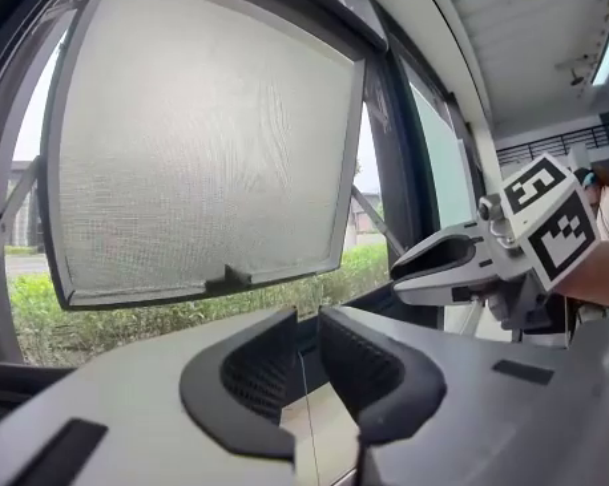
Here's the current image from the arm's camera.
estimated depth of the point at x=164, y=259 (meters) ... 0.417
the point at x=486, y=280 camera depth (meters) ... 0.132
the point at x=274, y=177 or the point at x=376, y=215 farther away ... point at x=376, y=215
